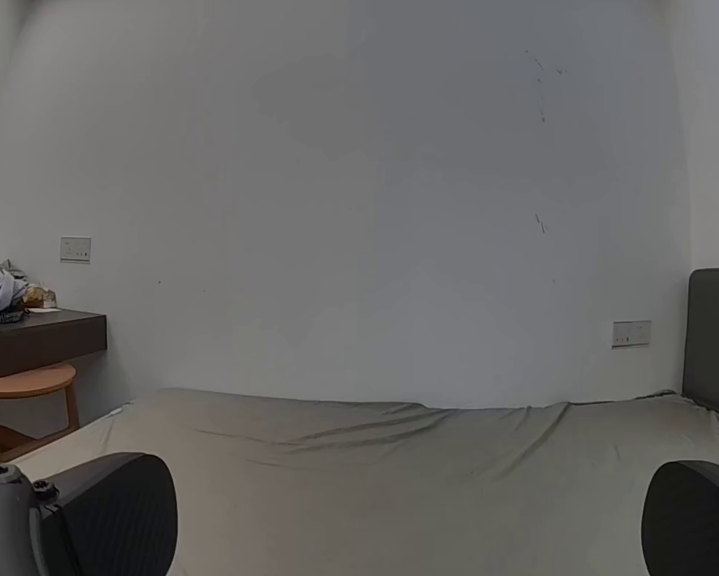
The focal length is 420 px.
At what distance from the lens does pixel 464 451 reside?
102.8 cm

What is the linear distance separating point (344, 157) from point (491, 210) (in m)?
0.539

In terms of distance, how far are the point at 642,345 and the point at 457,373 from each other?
2.410ft

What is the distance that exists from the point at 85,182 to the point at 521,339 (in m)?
1.807

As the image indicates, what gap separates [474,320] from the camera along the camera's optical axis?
1374 millimetres

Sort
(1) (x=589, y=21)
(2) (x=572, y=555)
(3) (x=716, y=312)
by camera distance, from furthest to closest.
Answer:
(1) (x=589, y=21), (3) (x=716, y=312), (2) (x=572, y=555)

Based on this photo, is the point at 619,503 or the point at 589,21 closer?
the point at 619,503

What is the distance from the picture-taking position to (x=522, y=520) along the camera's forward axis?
681 millimetres

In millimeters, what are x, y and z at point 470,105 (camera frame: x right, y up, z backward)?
(386, 652, -1349)

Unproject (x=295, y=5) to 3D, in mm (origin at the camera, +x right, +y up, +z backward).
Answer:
(-287, 1095, -1382)

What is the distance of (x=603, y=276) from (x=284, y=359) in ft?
3.858

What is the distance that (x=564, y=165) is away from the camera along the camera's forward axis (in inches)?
52.39

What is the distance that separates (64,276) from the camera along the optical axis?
149.2 cm

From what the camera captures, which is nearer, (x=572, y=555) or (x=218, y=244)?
(x=572, y=555)

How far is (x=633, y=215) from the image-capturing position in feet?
4.310

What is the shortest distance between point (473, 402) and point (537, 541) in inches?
30.85

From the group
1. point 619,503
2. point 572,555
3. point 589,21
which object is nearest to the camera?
point 572,555

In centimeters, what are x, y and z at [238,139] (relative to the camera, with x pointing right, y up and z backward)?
(-44.8, 52.6, -141.3)

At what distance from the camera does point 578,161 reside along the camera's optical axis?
1.325m

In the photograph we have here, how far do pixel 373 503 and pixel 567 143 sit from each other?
132.9 cm

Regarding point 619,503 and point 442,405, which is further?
point 442,405

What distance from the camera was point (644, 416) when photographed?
44.74 inches

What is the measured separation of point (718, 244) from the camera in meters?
1.130
